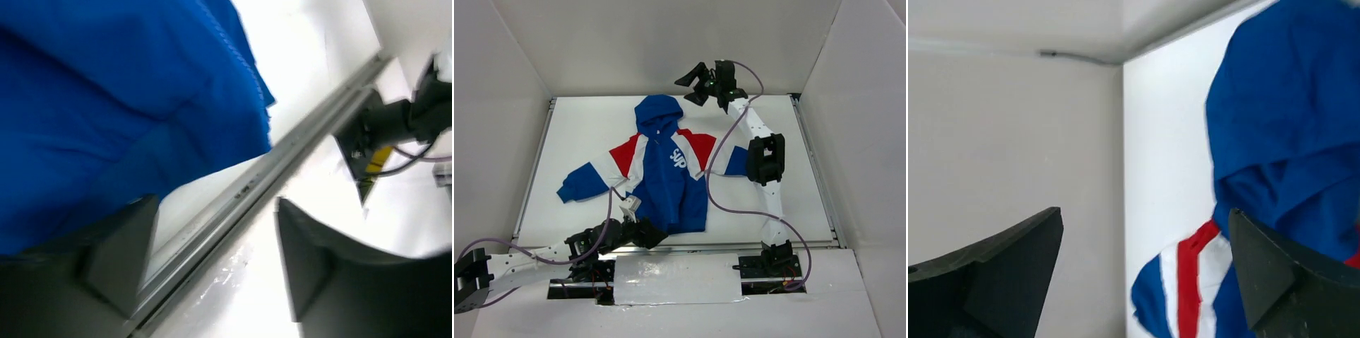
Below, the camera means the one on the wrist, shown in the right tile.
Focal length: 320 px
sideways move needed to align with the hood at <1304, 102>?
0.12 metres to the right
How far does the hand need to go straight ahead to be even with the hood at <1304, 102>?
0.12 metres
